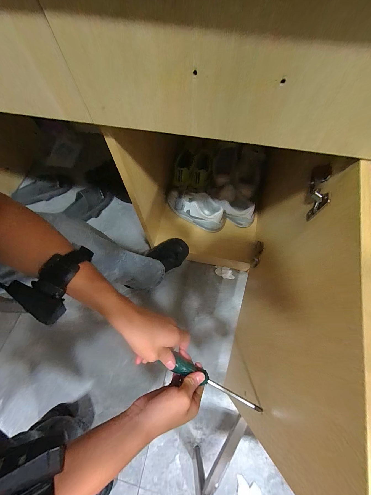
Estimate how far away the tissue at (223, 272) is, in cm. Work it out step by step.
Opposite edges: (214, 272), (234, 274)
Actual span across the line of sight ~ 8.4 cm
Apparent span = sqrt((234 - 214)**2 + (274 - 272)**2) = 20 px
Focal length ~ 190 px
Distance = focal length * actual span / apparent span = 190 * 8.4 / 20 = 79.8 cm
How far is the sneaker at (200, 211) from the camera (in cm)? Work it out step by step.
Opposite edges: (169, 193), (225, 223)
Actual span across the line of sight ~ 24.9 cm
Apparent span = sqrt((225 - 169)**2 + (223 - 193)**2) = 64 px
Distance = focal length * actual span / apparent span = 190 * 24.9 / 64 = 73.9 cm
